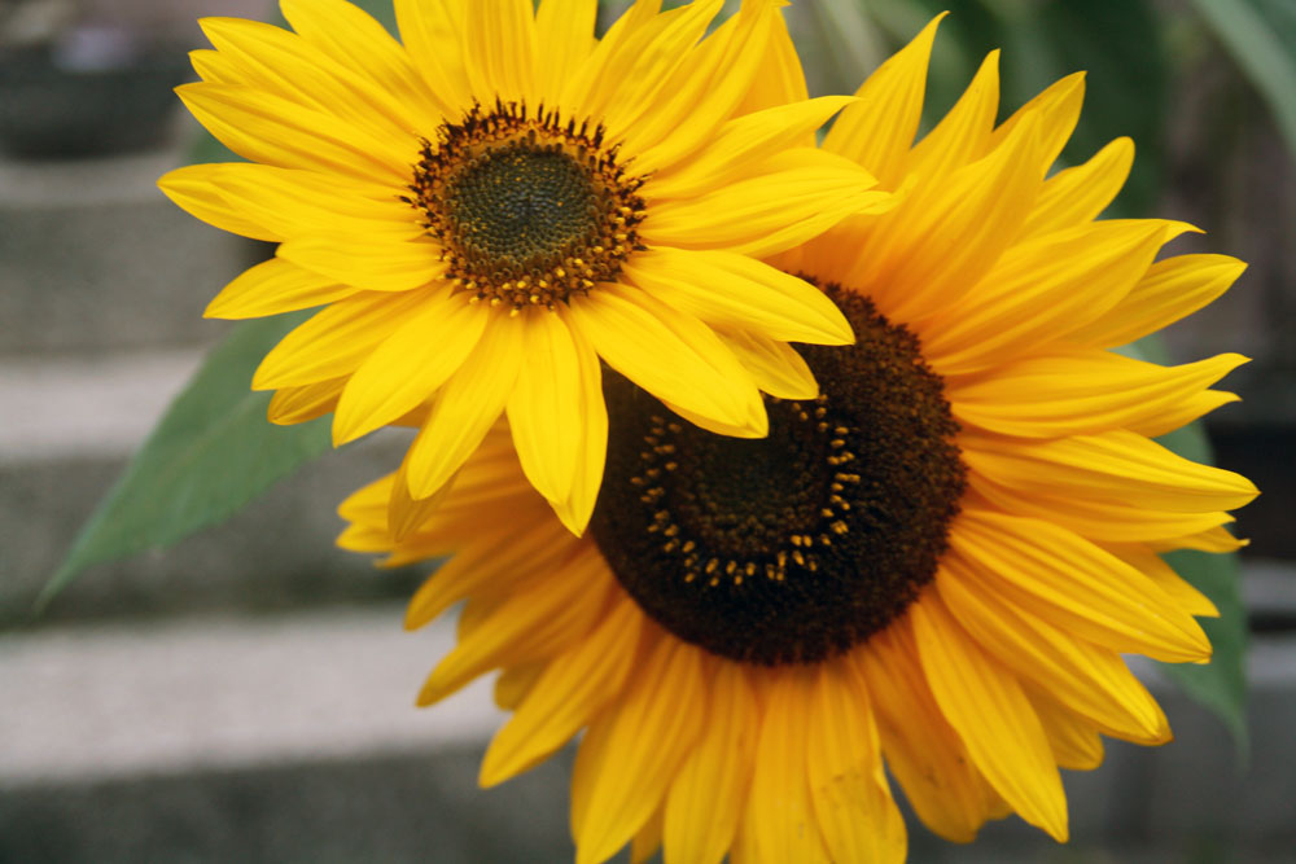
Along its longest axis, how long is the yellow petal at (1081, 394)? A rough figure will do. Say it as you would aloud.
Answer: six centimetres
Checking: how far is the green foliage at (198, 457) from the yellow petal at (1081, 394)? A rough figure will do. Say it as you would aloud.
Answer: twenty-two centimetres
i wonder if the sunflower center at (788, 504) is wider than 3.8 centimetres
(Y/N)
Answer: Y
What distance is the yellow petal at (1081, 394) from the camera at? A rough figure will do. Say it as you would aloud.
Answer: thirty-three centimetres
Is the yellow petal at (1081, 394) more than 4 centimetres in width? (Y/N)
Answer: N
